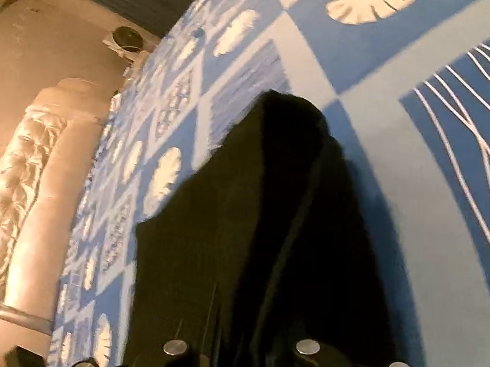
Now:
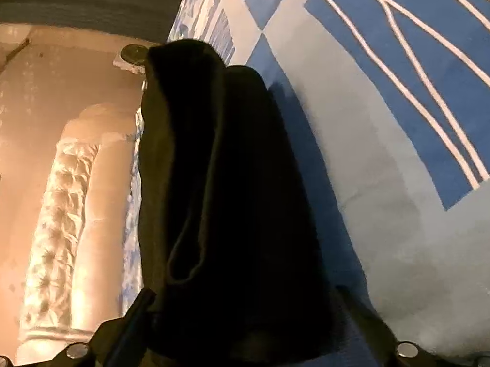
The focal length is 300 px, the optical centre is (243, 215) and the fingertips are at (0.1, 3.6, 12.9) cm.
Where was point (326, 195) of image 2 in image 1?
[400, 284]
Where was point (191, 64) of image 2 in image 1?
[301, 130]
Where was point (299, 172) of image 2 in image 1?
[373, 256]
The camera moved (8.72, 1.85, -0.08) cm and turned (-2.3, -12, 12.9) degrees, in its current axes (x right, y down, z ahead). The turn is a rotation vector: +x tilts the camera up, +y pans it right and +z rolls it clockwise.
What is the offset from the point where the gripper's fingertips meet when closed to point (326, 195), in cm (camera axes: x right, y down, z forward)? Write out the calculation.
Match in image 1: (400, 284)
Lens distortion: too large to triangulate
Estimated depth ≈ 12.6 cm
Right of the camera = (x - centre x) · depth / focal length = (326 - 243) · 12.6 / 300 = 3.5 cm
Down from the camera = (y - centre y) · depth / focal length = (195 - 215) · 12.6 / 300 = -0.8 cm
Offset = (right, down, depth) - fingertips = (3.5, -0.8, 12.6) - (0.1, 3.6, 12.9) = (3.4, -4.4, -0.3) cm
Would the fingertips close on that exact spot? no
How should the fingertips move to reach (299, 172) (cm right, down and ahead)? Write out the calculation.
Match in image 1: (373, 256)
Lens distortion: too large to triangulate
Estimated depth ≈ 14.7 cm
Right of the camera = (x - centre x) · depth / focal length = (299 - 243) · 14.7 / 300 = 2.7 cm
Down from the camera = (y - centre y) · depth / focal length = (172 - 215) · 14.7 / 300 = -2.1 cm
Offset = (right, down, depth) - fingertips = (2.7, -2.1, 14.7) - (0.1, 3.6, 12.9) = (2.6, -5.7, 1.8) cm
Would the fingertips close on that exact spot? no
